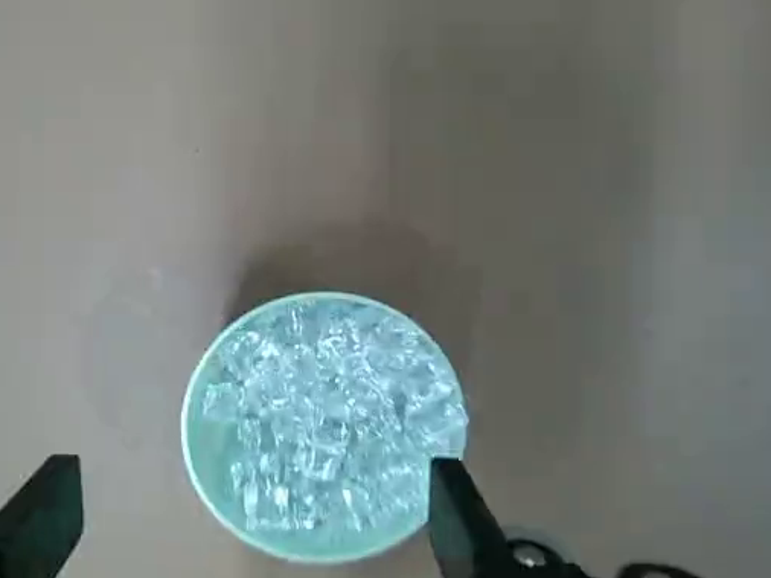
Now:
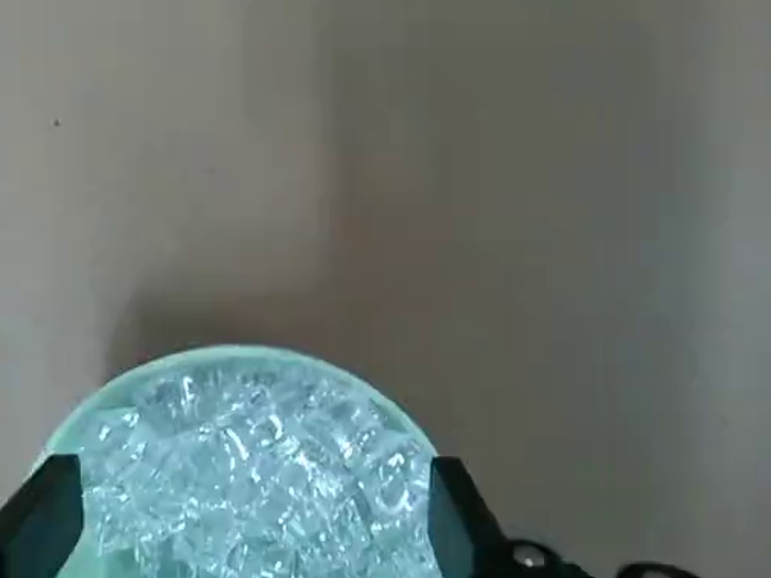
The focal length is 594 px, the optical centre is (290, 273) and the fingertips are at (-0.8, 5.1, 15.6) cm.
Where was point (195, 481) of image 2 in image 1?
[295, 384]
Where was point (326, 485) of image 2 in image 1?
[380, 386]
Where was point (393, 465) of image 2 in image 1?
[426, 371]
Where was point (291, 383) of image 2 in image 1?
[364, 317]
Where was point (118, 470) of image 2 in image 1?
[249, 372]
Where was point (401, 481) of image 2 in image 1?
[430, 381]
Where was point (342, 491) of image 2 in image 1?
[390, 390]
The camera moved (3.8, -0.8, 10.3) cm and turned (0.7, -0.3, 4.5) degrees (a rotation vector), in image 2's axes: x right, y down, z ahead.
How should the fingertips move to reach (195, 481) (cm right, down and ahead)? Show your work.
Match in image 1: (295, 384)
Lens distortion: small
With the camera's turn undone = (295, 384) rotated by (-0.7, 0.3, -4.5) degrees = (307, 391)
Shift in x = 307 − 195 = 112 px
Pixels from centre = 307 − 290 = 17 px
Depth = (focal length × move right − pixels from centre × move ahead) ÷ shift = (594 × 3.8 − 17 × 10.3) ÷ 112 = (2257.2 − 175.1) ÷ 112 = 2082.1 ÷ 112 = 18.6 cm
Right of the camera = (x − centre x) × depth ÷ focal length = (195 − 290) × 18.6 ÷ 594 = -3.0 cm
Down from the camera = (y − centre y) × depth ÷ focal length = (481 − 273) × 18.6 ÷ 594 = 6.5 cm
From the fingertips = (right, down, depth) − fingertips = (-3.0, 6.5, 18.6) − (-0.8, 5.1, 15.6) = (-2.2, 1.4, 3.0) cm
Is that point where the fingertips would close? no
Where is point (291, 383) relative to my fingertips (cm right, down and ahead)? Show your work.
Match in image 1: (364, 317)
Lens distortion: small
With the camera's turn undone = (364, 317) rotated by (-0.7, 0.3, -4.5) degrees = (371, 318)
Shift in x = 371 − 291 = 80 px
Pixels from centre = 371 − 290 = 81 px
Depth = (focal length × move right − pixels from centre × move ahead) ÷ shift = (594 × 3.8 − 81 × 10.3) ÷ 80 = (2257.2 − 834.3) ÷ 80 = 1422.9 ÷ 80 = 17.8 cm
Right of the camera = (x − centre x) × depth ÷ focal length = (291 − 290) × 17.8 ÷ 594 = 0.0 cm
Down from the camera = (y − centre y) × depth ÷ focal length = (383 − 273) × 17.8 ÷ 594 = 3.3 cm
From the fingertips = (right, down, depth) − fingertips = (0.0, 3.3, 17.8) − (-0.8, 5.1, 15.6) = (0.8, -1.8, 2.2) cm
Is that point where the fingertips would close? no
